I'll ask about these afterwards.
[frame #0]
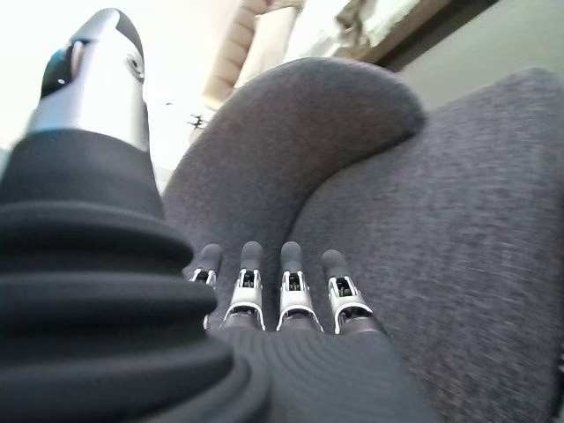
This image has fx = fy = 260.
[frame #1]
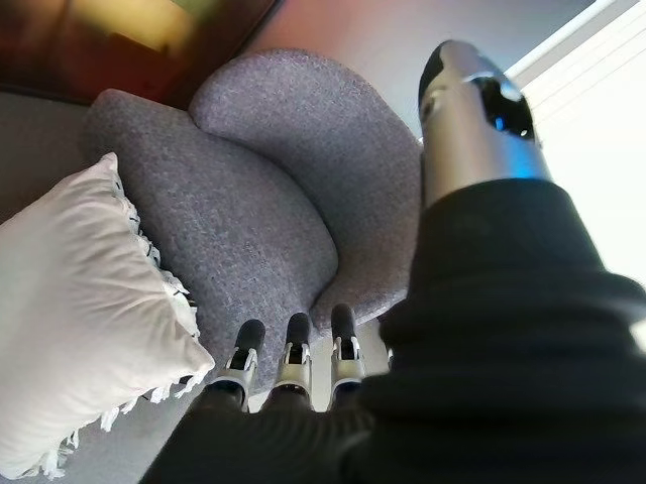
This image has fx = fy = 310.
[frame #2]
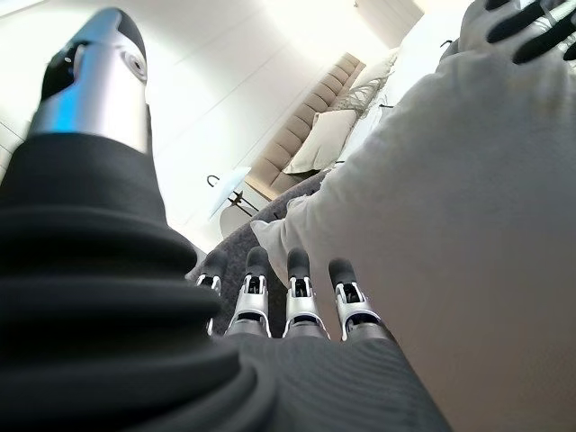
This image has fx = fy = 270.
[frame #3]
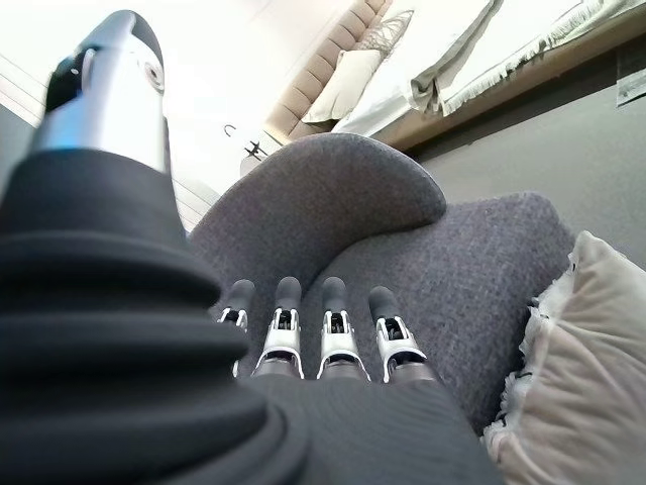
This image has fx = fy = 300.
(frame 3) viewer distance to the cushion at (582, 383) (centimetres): 33
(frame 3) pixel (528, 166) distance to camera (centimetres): 103
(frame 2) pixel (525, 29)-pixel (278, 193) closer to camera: pixel (525, 29)
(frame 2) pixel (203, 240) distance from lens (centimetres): 173
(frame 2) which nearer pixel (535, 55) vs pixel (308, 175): pixel (535, 55)
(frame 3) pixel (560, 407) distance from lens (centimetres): 34
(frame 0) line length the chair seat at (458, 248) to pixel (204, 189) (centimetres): 60
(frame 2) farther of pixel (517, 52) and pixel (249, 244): pixel (249, 244)
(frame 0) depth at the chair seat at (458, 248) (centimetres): 34
